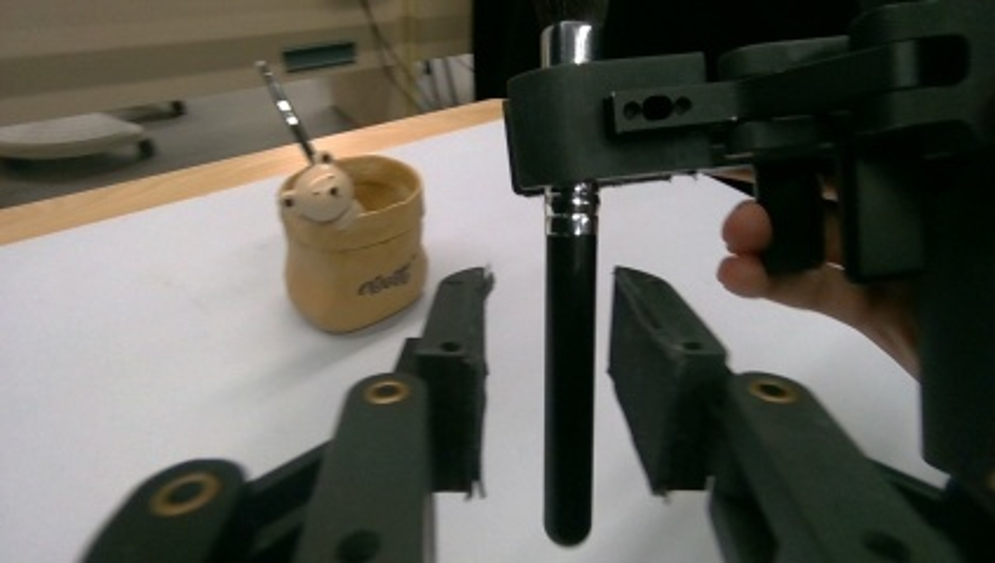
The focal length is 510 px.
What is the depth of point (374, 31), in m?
1.467
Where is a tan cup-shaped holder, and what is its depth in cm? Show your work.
Pixel: (357, 263)
Edges: (290, 249), (418, 238)
Size in pixels = sqrt((418 - 290)^2 + (249 - 238)^2) = 128 px
Physical size ≈ 6.9 cm
Depth = focal length * physical size / size in pixels = 510 * 6.9 / 128 = 27.5 cm
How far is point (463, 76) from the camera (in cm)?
186.0
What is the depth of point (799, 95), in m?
0.091
